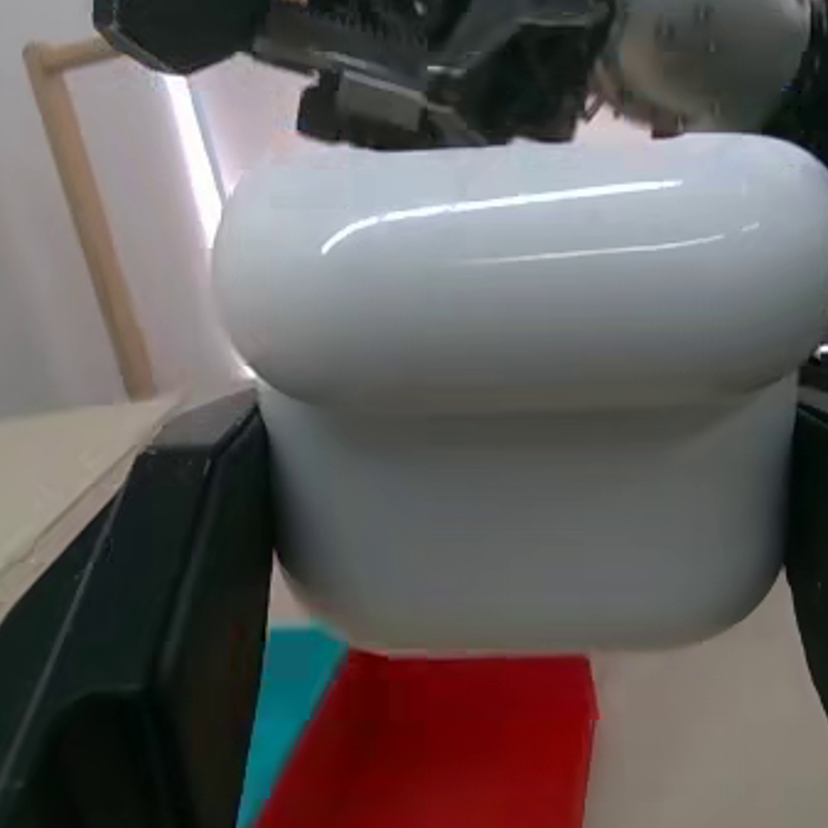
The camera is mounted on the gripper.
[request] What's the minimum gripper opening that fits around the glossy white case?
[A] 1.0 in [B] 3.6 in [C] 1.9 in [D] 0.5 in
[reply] C
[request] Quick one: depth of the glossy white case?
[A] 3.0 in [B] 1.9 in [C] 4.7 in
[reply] A
